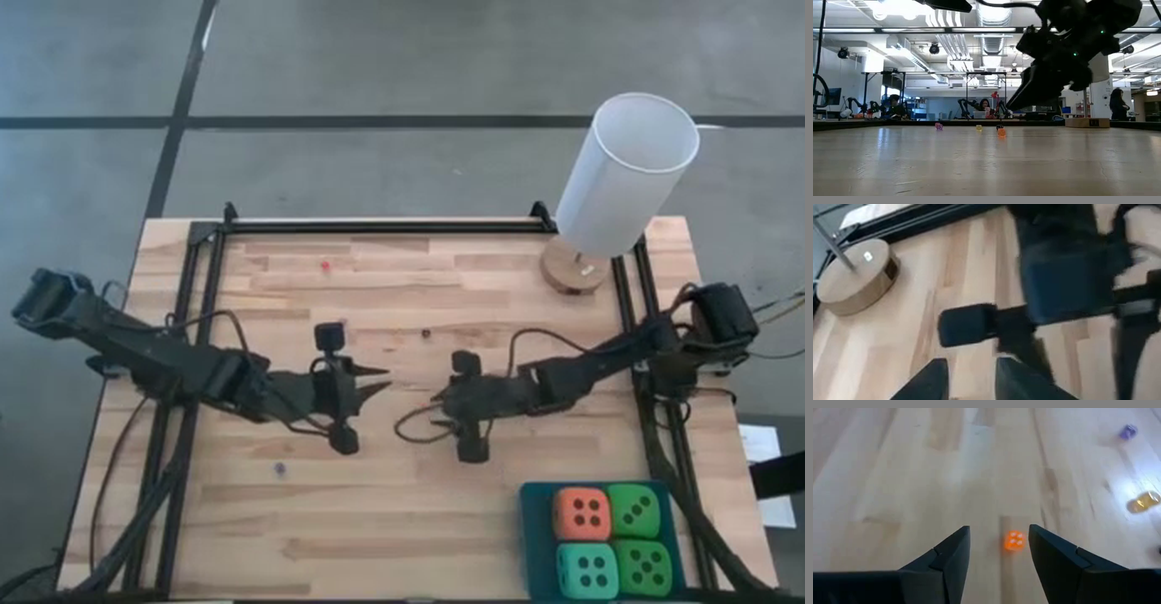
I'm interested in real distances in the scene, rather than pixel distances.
Between pixel column 990, row 263 and pixel column 918, row 256, what's the distance?
140 millimeters
Work out how far pixel column 990, row 263 is from the camera's viewpoint.
527 millimeters
Pick the nearer of pixel column 918, row 256 and pixel column 1073, row 362.
Pixel column 1073, row 362
Is pixel column 909, row 265 nearer to the camera than pixel column 1043, row 240, or the other way round?
Pixel column 1043, row 240
